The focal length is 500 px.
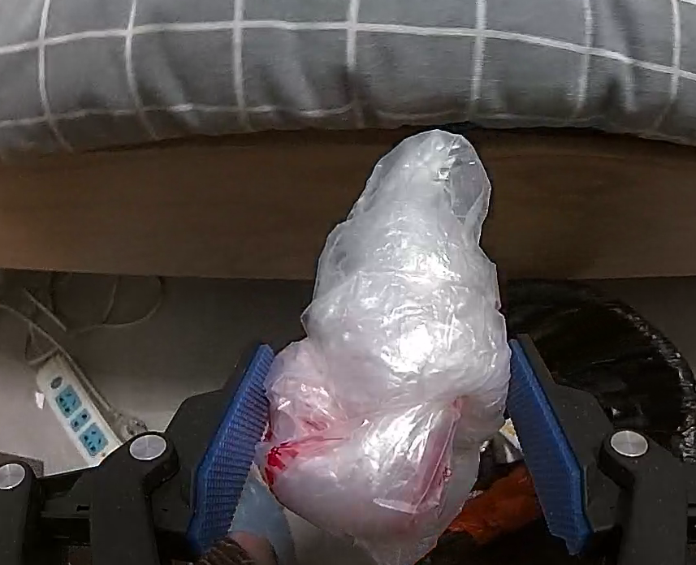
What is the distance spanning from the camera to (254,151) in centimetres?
24.5

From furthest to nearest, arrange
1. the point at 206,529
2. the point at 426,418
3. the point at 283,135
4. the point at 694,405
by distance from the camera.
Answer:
1. the point at 694,405
2. the point at 283,135
3. the point at 426,418
4. the point at 206,529

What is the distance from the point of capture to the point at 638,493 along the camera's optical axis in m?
0.06

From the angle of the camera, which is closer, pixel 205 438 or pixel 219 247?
pixel 205 438

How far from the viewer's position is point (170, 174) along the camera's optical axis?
26.5cm

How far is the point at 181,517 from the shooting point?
67 mm

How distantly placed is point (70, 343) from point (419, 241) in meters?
0.67

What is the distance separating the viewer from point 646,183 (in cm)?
25.5

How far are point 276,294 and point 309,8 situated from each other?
513 mm

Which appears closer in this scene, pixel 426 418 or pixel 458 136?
pixel 426 418

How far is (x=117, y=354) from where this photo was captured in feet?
2.07

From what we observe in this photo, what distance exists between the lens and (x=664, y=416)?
35.2 cm

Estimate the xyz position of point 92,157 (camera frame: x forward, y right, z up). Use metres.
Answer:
(0.250, -0.146, 0.067)

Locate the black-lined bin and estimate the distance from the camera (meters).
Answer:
[659, 364], 0.357 meters

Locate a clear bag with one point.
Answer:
[403,348]

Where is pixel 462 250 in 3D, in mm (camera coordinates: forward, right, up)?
(113, 26, 7)

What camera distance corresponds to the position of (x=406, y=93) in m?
0.18

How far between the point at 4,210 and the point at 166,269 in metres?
0.14

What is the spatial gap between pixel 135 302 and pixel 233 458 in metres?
0.63
